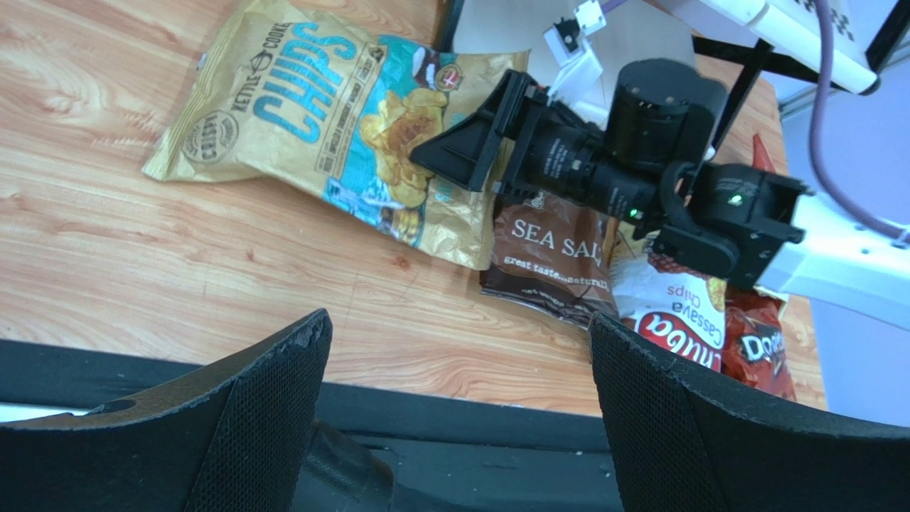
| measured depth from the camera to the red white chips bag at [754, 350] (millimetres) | 562 |
